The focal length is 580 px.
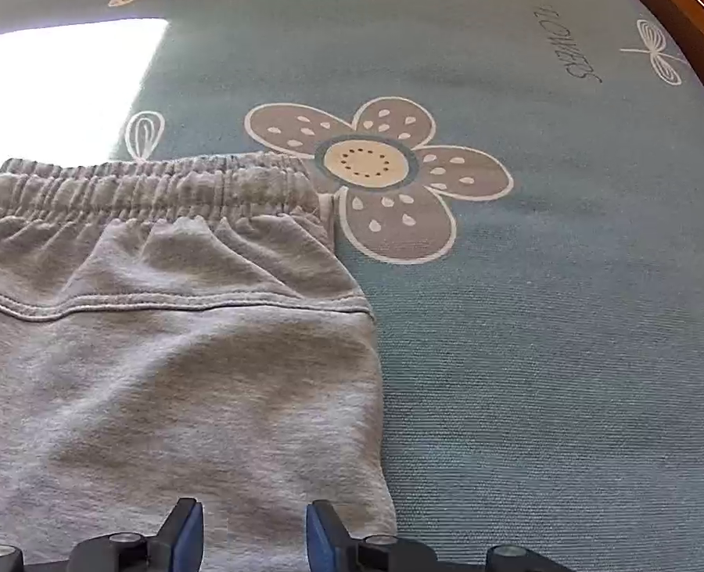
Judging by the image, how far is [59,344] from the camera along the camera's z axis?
0.677ft

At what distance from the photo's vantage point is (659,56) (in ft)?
1.554

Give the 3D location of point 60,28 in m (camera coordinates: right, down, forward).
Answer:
(-0.254, -0.250, 0.455)

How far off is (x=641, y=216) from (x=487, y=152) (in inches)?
3.97

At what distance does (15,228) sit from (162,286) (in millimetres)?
87

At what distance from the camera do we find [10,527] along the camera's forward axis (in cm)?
15.9

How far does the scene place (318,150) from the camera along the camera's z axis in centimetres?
33.8

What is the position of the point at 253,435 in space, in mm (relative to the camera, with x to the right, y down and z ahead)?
(-33, 50, 189)

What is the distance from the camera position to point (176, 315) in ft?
0.691

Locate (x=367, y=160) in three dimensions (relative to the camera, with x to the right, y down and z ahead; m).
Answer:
(0.010, -0.073, 0.336)

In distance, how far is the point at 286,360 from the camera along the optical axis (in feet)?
0.673

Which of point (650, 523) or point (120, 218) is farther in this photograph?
point (120, 218)

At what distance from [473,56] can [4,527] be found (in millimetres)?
428

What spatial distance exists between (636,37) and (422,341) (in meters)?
0.445

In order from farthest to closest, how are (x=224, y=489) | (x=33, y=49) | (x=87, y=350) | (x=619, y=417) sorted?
(x=33, y=49), (x=619, y=417), (x=87, y=350), (x=224, y=489)

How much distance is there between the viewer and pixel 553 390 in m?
0.244

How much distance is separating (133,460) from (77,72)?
1.136 feet

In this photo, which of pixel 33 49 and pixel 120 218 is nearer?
pixel 120 218

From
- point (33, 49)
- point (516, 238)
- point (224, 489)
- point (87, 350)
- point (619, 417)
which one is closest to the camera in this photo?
point (224, 489)

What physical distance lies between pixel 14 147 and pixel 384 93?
25.1 cm

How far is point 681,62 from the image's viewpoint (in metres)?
0.474

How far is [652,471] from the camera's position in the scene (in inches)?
8.75

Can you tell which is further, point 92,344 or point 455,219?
point 455,219
